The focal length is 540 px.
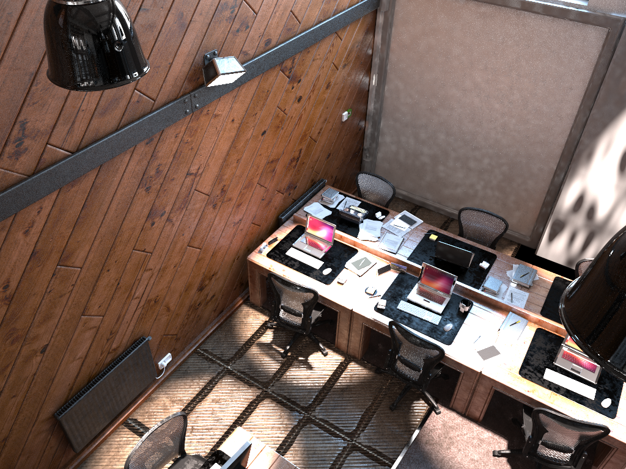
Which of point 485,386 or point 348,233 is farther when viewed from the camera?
point 348,233

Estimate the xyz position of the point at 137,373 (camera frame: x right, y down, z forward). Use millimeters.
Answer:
(-1678, 1328, 5177)

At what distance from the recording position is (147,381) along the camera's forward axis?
538cm

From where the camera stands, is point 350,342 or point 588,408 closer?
point 588,408

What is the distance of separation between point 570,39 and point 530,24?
458 mm

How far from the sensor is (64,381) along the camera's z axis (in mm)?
4495

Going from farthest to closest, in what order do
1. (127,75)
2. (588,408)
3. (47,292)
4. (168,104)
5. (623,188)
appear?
1. (623,188)
2. (588,408)
3. (168,104)
4. (47,292)
5. (127,75)

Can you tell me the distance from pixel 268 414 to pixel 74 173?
306 cm

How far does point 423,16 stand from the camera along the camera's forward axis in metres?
6.62

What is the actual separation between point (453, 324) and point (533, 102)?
2.94 meters

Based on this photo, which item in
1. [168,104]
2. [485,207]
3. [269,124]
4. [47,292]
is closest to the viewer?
[47,292]

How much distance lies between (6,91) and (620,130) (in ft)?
18.7

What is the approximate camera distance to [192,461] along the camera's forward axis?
4.55 metres

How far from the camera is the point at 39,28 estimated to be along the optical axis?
319 cm

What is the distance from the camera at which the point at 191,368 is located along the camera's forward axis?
230 inches

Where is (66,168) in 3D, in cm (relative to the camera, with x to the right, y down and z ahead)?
(-166, -45, 366)

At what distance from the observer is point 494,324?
5.45m

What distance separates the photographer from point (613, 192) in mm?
6184

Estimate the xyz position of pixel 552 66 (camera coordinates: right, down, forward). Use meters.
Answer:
(2.70, -1.90, 6.12)

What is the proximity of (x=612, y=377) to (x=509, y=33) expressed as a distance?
151 inches

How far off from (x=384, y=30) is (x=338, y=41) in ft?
3.23

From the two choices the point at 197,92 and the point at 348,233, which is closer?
the point at 197,92

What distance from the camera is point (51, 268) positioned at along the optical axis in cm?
393
